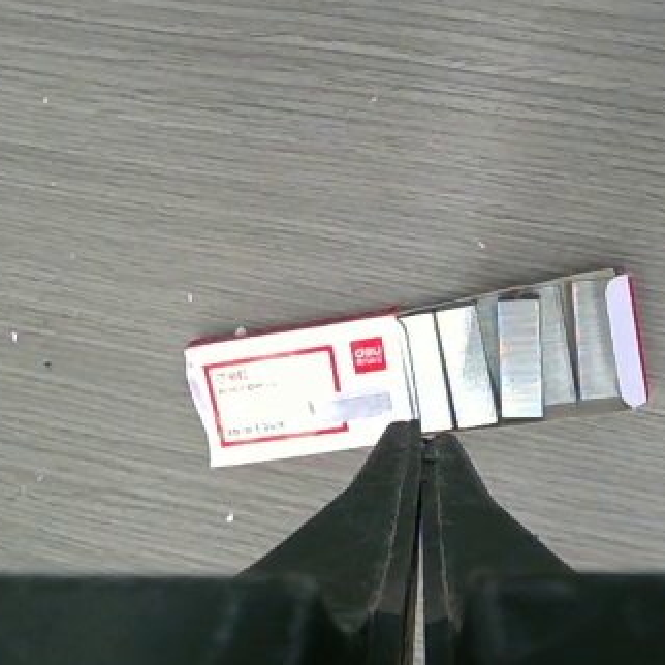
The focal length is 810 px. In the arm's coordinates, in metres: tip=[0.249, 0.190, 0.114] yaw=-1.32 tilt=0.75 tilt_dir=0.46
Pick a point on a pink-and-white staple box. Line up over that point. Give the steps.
Pink-and-white staple box: at (312, 397)
Spot straight below the gripper: (483, 369)
Error right in the image ≈ -0.051 m
Error up in the image ≈ -0.010 m
Image right, in the arm's axes = (cos(yaw), sin(yaw)) = (cos(-1.32), sin(-1.32)) = (0.248, -0.969)
Image up, in the arm's axes = (-sin(yaw), cos(yaw)) = (0.969, 0.248)
Move = error right · image right + error up · image up = -0.051 · (0.248, -0.969) + (-0.010) · (0.969, 0.248) = (-0.022, 0.047) m
Goal = tip + move = (0.249, 0.190) + (-0.022, 0.047) = (0.227, 0.237) m
Length of the move = √((-0.022)² + 0.047²) = 0.052 m
Lined up already (within 0.02 m)? 0.052 ≥ 0.02, so no
